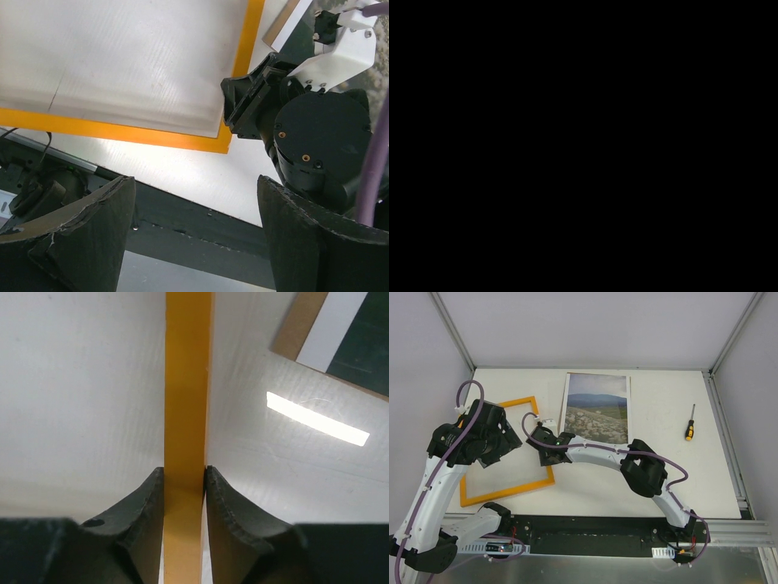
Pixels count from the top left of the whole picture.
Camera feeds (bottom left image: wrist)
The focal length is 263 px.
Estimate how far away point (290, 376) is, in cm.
14.8
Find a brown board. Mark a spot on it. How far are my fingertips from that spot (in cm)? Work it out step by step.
Where the fingertips would meet: at (186, 472), depth ~ 14.9 cm
Brown board: at (301, 325), depth ~ 13.9 cm
Forward = object depth - fingertip depth = 13.9 - 14.9 = -1.0 cm
Right of the fingertips ~ 6.1 cm
Down from the fingertips ~ -7.9 cm
Total distance = sqrt(forward**2 + right**2 + down**2) = sqrt((-1.0)**2 + 6.1**2 + (-7.9)**2) = 10.0 cm
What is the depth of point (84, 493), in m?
0.20
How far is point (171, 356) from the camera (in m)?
0.12
